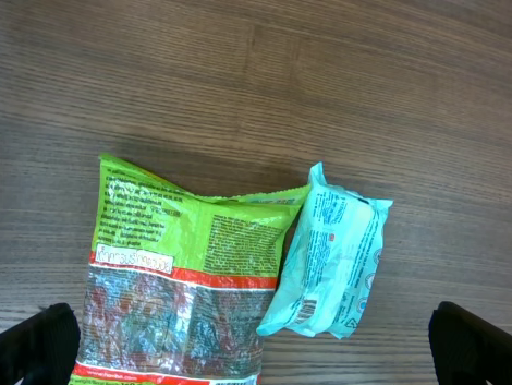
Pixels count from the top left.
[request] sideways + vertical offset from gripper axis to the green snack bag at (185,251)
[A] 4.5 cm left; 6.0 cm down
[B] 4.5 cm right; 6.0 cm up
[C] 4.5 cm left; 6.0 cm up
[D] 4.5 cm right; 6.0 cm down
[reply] A
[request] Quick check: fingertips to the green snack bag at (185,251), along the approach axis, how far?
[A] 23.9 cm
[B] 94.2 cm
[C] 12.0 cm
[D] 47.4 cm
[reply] C
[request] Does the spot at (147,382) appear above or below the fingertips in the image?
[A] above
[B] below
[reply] B
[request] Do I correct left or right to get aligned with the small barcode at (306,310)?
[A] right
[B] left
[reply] A
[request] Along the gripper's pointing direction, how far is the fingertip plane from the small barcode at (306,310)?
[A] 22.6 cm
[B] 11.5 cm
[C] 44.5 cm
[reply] B
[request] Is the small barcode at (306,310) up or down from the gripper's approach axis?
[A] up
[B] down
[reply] B
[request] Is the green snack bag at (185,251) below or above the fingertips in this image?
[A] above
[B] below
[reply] A
